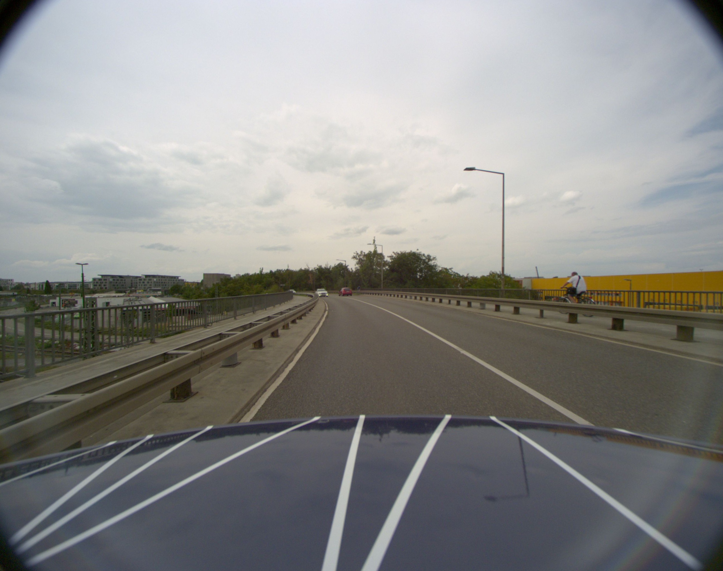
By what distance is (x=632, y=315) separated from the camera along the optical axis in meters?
6.08

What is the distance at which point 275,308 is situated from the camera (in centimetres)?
1770

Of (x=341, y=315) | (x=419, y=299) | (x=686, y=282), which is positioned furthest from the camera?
(x=686, y=282)

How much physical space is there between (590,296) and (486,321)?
13.3 ft

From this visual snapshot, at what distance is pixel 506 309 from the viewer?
12.0 m

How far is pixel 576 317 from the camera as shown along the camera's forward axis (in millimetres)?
7886

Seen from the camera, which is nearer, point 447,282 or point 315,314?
point 315,314

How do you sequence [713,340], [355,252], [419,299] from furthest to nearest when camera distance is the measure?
1. [355,252]
2. [419,299]
3. [713,340]

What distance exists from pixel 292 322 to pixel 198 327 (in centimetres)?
409

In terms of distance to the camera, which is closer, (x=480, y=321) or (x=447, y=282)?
(x=480, y=321)

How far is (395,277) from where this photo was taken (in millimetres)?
44163

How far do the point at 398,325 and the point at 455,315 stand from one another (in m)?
3.49

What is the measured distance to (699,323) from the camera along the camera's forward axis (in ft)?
16.1

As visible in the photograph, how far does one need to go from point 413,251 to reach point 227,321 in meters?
38.9

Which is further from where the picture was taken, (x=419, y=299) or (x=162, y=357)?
(x=419, y=299)

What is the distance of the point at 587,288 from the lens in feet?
30.4

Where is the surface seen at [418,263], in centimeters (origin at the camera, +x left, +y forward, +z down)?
(-973, 4460, -445)

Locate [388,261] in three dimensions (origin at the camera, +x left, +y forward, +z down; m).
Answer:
(-5.45, 53.41, -5.66)

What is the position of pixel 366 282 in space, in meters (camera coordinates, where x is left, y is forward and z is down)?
(-0.68, 54.20, -1.16)

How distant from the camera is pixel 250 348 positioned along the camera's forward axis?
4.79m

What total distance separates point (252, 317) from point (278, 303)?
6784 millimetres

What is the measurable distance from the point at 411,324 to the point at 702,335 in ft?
22.8

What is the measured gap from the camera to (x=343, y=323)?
11457 millimetres
